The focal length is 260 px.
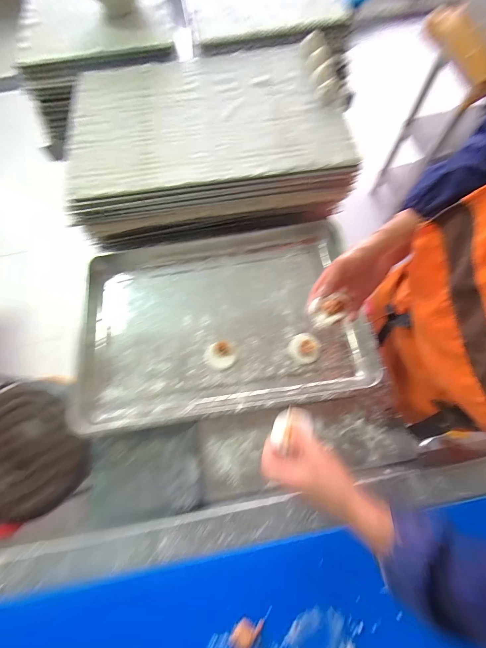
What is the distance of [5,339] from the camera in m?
1.454

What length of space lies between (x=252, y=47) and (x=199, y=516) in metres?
1.032

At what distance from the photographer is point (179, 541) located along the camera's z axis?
415 mm

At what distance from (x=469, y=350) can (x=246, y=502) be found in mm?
389

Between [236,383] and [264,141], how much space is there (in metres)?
0.516

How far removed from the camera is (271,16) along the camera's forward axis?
0.803 meters

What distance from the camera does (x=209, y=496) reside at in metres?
0.466

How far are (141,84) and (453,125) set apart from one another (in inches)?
50.23

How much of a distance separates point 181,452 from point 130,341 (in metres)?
0.253

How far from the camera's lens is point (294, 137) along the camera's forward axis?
0.562m

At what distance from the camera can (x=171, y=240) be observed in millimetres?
662

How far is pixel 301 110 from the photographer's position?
1.945ft

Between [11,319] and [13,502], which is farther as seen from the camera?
[11,319]

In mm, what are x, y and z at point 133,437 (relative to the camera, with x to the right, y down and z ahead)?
(-206, 213, 493)

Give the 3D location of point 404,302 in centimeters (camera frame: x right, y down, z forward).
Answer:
(27.4, -3.6, 44.8)

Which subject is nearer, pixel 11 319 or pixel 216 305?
pixel 216 305

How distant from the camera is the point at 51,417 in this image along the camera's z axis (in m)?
0.649

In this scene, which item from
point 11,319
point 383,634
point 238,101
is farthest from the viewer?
point 11,319

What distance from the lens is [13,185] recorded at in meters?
1.115

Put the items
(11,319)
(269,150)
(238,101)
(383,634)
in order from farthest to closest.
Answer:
(11,319)
(238,101)
(269,150)
(383,634)

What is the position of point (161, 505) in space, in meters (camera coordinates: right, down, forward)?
(-0.139, 0.310, 0.449)

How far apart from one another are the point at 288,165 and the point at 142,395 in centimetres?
55.5

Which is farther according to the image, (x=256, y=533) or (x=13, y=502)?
(x=13, y=502)
